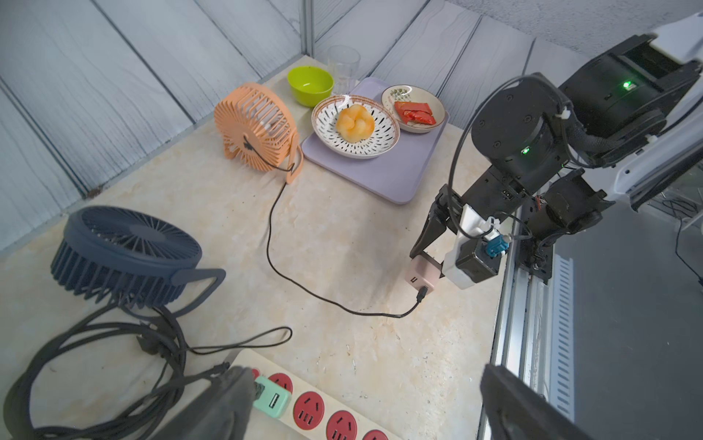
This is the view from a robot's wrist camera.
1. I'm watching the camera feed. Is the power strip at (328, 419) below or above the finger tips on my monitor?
below
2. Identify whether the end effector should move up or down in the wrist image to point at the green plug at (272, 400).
down
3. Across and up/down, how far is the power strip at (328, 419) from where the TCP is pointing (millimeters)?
37 left, 233 down
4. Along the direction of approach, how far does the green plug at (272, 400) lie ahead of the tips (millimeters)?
92
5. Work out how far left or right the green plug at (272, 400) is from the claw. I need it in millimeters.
91 left
